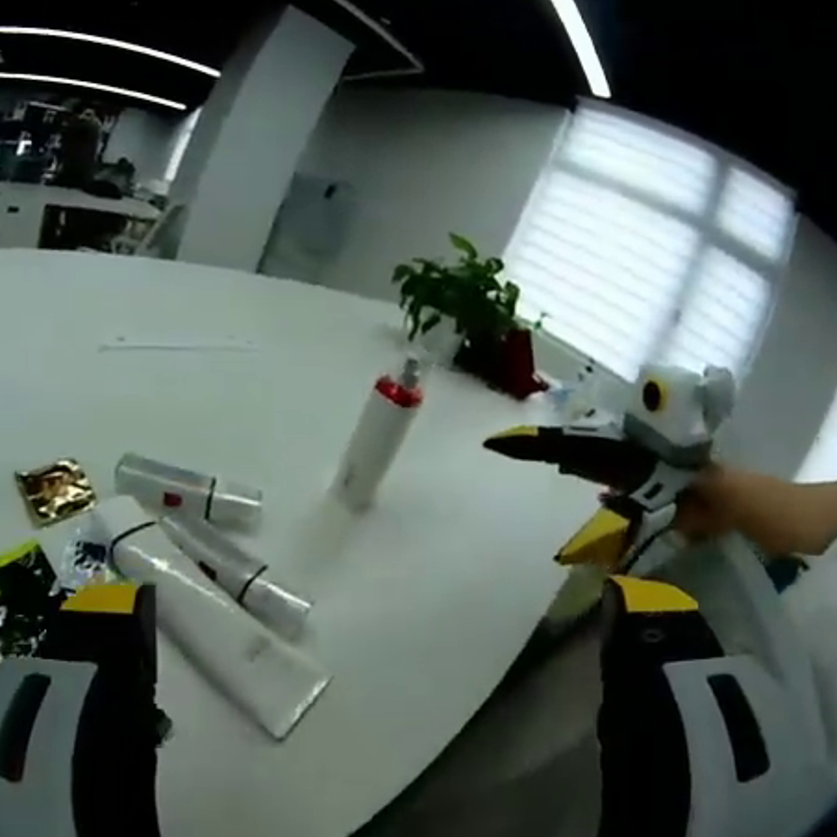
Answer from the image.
Query: teleop here, will the bottle at (x=395, y=399) fit between the pads at 2cm open? True or false?
Result: False
Query: Which one is closer up, the plant at (x=465, y=291) or the bottle at (x=395, y=399)?
Result: The bottle
Query: Judging from the image, how far is the plant at (x=465, y=291) from the bottle at (x=395, y=399)?
Result: 75.0cm
